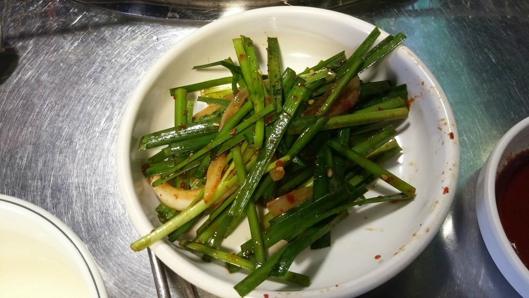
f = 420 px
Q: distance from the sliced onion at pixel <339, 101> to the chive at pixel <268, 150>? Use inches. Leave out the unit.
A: 1.4
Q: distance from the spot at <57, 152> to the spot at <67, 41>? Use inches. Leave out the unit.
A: 2.6
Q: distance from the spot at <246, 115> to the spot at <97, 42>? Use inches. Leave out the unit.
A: 4.4
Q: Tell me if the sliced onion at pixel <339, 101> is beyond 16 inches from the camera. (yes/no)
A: no
